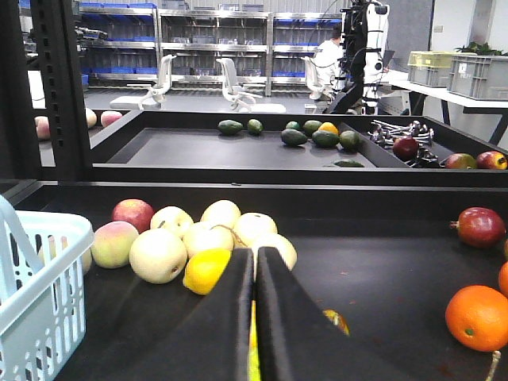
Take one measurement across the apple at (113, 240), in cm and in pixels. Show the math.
True span ≈ 8.1 cm
Edges: (104, 267), (121, 221)
Span in pixels = √((121 - 104)² + (267 - 221)²) = 49 px
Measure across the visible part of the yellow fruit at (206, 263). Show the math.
True span ≈ 6.7 cm
Edges: (193, 290), (215, 248)
Span in pixels = √((215 - 193)² + (290 - 248)²) = 47 px
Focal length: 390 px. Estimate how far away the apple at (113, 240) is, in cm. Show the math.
Depth = focal length · true span / span in pixels = 390 · 8.1 / 49 = 64.5 cm
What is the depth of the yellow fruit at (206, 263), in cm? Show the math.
Depth = focal length · true span / span in pixels = 390 · 6.7 / 47 = 55.6 cm
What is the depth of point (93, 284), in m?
0.61
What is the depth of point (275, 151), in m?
1.32
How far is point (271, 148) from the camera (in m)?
1.35
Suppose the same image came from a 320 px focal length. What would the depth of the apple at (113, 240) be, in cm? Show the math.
Depth = focal length · true span / span in pixels = 320 · 8.1 / 49 = 52.9 cm
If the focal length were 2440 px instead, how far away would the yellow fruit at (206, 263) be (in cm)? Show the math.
Depth = focal length · true span / span in pixels = 2440 · 6.7 / 47 = 347.8 cm
